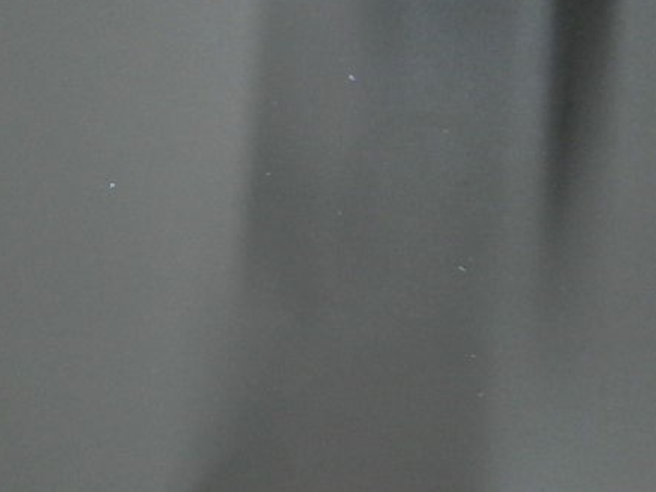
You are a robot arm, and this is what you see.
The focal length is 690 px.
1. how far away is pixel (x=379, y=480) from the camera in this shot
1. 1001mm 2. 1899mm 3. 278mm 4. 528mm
3. 278mm
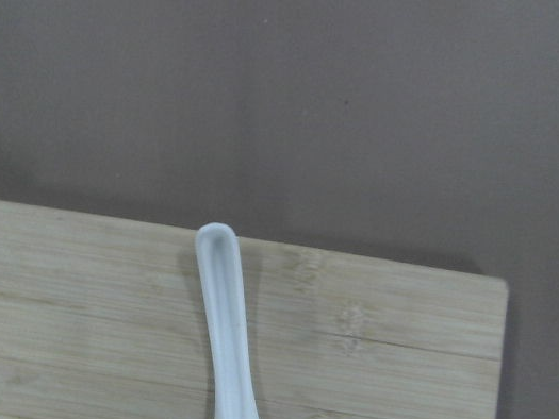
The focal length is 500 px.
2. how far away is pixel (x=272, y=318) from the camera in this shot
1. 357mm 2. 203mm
2. 203mm
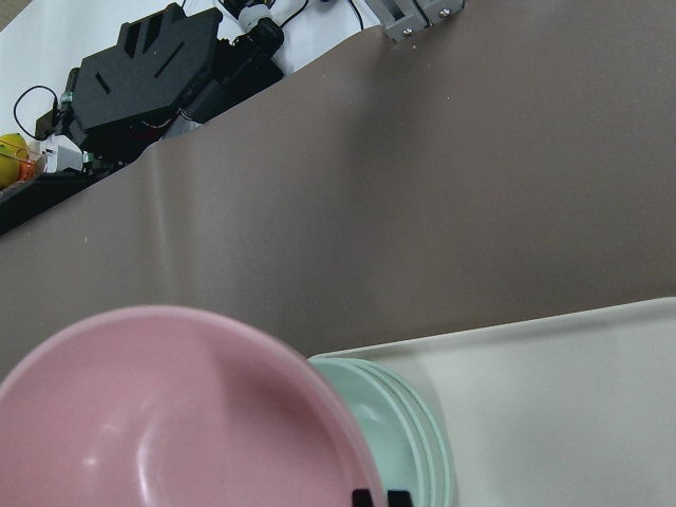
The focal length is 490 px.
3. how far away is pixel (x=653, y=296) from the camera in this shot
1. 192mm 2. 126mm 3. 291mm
3. 291mm
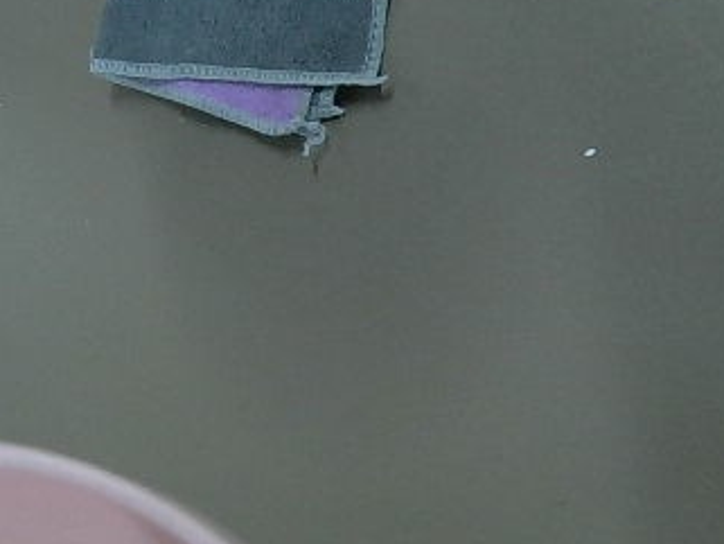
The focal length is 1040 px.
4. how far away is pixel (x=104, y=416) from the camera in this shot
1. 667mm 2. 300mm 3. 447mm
3. 447mm
